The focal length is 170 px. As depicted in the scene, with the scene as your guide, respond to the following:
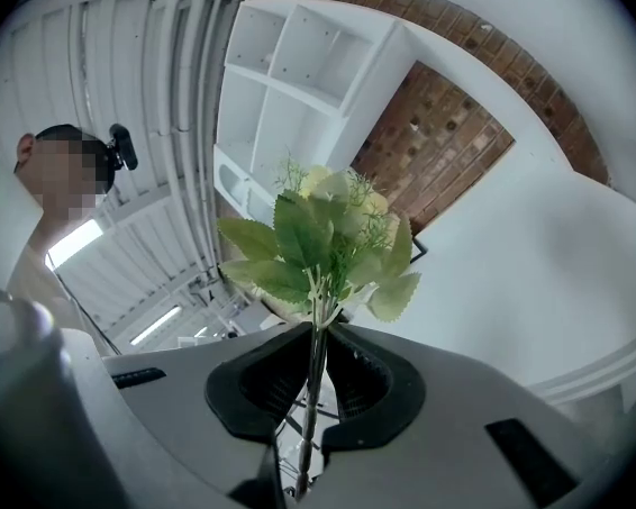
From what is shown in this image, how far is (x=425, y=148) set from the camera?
51.7cm

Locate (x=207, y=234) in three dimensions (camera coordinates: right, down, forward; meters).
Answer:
(-1.496, -0.255, 2.051)

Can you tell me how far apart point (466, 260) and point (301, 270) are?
2.403 ft

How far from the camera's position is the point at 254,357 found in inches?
2.50

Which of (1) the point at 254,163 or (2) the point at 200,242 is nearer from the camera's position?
(1) the point at 254,163

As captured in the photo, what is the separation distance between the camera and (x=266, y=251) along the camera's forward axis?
0.11m

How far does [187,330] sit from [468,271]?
478.1 cm

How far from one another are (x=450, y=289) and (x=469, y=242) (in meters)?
0.23

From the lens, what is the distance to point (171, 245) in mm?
2076

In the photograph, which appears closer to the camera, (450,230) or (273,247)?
(273,247)

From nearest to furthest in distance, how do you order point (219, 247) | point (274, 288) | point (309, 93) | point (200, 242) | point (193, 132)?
point (274, 288) < point (309, 93) < point (193, 132) < point (200, 242) < point (219, 247)

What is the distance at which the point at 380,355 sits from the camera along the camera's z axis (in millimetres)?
66

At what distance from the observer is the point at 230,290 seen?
10.690ft

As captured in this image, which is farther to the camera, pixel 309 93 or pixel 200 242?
pixel 200 242

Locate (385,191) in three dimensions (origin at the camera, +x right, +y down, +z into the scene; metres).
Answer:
(0.312, -0.285, 0.713)

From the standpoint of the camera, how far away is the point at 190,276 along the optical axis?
8.969ft

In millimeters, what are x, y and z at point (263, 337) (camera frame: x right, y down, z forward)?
(-29, 45, 85)

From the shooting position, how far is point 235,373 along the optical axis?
0.172ft

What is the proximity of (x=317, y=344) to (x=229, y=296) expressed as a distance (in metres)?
3.64

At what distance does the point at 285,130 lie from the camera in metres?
0.64

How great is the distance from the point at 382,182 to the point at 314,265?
0.74 metres

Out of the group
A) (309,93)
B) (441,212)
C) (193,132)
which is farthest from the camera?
(193,132)

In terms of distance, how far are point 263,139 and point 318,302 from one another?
2.398 feet
